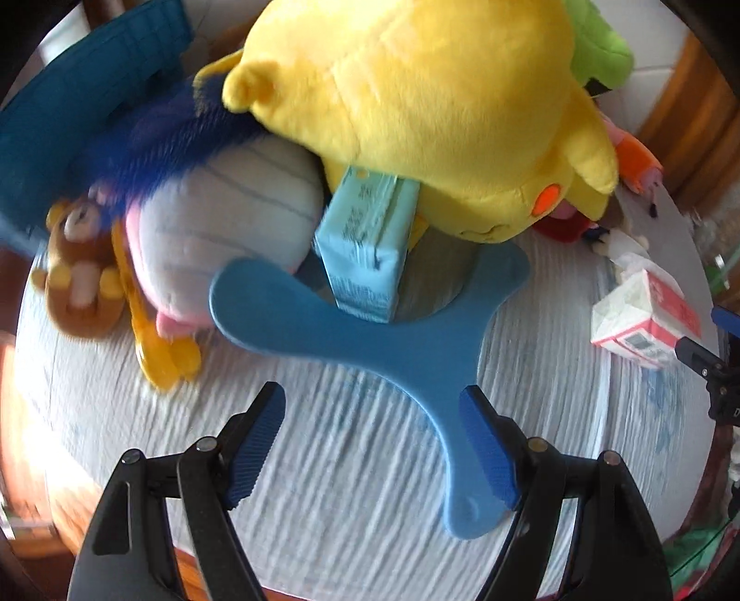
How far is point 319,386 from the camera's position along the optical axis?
0.680ft

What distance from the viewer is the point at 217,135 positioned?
0.381 feet

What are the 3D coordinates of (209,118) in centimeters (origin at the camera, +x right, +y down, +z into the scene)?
(-8.6, -10.4, 10.8)

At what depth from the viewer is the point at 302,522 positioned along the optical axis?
0.558 feet

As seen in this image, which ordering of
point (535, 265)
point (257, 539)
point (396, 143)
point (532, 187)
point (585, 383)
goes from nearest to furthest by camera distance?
point (396, 143) → point (532, 187) → point (257, 539) → point (585, 383) → point (535, 265)

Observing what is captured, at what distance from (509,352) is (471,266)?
0.261 feet

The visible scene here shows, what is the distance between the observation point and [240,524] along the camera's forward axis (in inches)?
6.53

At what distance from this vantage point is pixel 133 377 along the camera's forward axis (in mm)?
205

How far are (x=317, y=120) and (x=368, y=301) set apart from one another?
10.3 centimetres

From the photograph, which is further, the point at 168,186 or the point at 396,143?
the point at 168,186

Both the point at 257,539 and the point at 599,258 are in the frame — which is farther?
the point at 599,258

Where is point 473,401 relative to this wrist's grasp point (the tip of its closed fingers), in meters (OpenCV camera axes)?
(0.041, 0.000, -0.028)

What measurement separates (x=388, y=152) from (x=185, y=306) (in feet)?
0.514

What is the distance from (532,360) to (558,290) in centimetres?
8.0

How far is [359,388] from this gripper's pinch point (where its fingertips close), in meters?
0.080

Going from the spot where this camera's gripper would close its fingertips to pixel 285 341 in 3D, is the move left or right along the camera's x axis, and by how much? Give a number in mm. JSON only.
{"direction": "left", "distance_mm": 49}

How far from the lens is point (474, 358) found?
0.188 metres

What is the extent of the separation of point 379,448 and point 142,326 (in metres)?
0.211

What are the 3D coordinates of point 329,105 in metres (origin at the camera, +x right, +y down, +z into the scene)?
(-0.014, -0.074, 0.081)

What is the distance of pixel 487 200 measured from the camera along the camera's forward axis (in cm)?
12.5

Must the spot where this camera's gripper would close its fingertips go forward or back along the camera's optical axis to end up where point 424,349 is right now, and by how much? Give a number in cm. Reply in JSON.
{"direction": "forward", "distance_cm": 5.3}

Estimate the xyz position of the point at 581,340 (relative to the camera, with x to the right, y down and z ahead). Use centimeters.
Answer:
(20.3, 2.7, 21.7)

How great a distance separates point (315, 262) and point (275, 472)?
0.174 m

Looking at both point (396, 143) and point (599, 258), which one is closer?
point (396, 143)

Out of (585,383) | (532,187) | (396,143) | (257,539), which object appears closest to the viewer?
(396,143)

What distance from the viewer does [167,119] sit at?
96 millimetres

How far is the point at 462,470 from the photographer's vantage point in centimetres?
16.6
